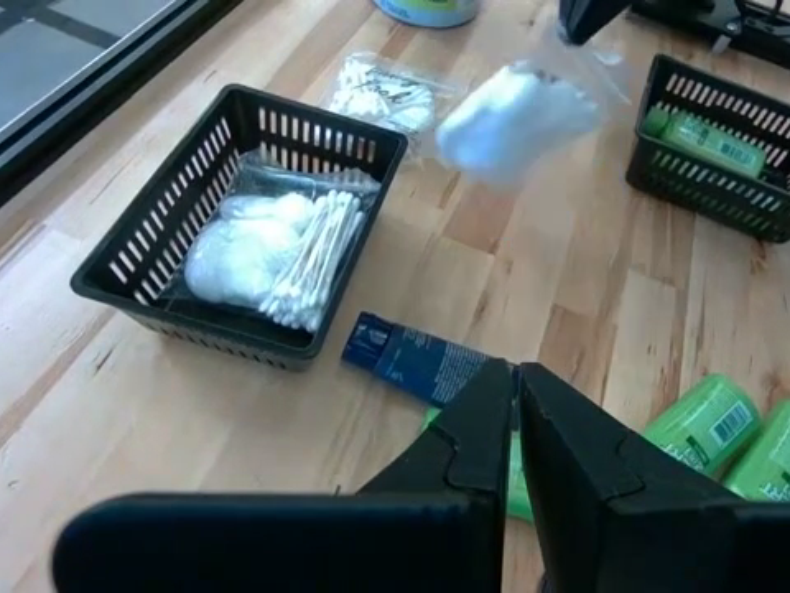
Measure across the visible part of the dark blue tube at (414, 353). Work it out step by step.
Physical size ~ 3.2 cm
Endpoints: (402, 389), (423, 331)
Size in pixels = sqrt((423 - 402)**2 + (389 - 331)**2) = 62 px
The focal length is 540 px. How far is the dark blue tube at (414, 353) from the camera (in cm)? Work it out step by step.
Depth = focal length * physical size / size in pixels = 540 * 3.2 / 62 = 27.9 cm
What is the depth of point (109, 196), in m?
0.323
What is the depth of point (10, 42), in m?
1.592
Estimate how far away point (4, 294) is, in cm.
27.8
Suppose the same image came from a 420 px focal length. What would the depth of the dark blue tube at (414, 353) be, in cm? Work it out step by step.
Depth = focal length * physical size / size in pixels = 420 * 3.2 / 62 = 21.7 cm
